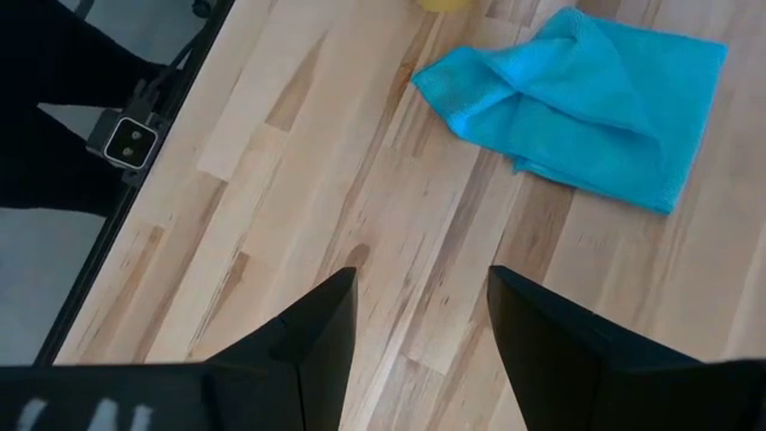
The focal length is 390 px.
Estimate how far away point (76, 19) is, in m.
0.634
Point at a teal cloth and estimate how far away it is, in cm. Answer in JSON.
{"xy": [587, 101], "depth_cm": 31.7}
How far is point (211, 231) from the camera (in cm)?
38.3
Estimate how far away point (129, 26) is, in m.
1.510
